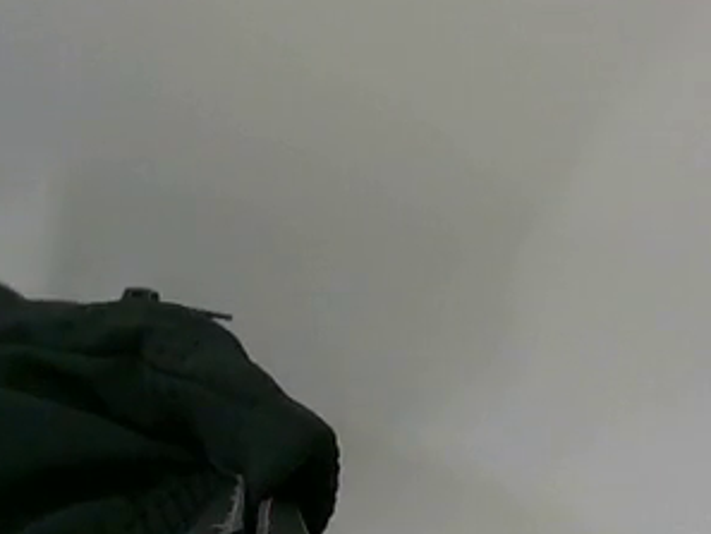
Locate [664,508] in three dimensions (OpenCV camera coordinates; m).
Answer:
(0.108, 0.085, 0.328)

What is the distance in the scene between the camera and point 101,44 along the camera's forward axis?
1.090ft

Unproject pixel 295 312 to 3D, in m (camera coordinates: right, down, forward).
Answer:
(-0.023, 0.018, 0.360)

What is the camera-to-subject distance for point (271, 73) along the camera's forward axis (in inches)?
11.98

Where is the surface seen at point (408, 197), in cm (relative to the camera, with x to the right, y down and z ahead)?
(1.6, -2.1, 30.6)

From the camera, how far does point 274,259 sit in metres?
0.35

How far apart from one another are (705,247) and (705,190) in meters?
0.02

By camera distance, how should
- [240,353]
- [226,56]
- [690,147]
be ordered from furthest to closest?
[226,56], [690,147], [240,353]

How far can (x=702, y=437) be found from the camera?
0.991 ft

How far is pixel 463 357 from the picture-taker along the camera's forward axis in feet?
1.09

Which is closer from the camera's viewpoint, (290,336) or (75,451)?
(75,451)

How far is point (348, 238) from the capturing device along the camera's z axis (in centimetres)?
32.7

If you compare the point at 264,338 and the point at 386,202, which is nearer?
the point at 386,202

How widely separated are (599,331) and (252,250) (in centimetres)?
13.0

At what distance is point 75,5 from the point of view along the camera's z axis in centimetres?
32.8

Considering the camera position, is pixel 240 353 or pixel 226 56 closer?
pixel 240 353

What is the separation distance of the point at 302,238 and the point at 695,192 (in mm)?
134

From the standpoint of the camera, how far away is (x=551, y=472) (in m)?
0.34

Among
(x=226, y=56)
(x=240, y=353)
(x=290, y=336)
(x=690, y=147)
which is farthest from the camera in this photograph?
(x=290, y=336)

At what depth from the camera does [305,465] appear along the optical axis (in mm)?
158

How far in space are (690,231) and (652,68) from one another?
4.8 cm

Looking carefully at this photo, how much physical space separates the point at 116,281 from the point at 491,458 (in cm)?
17.6
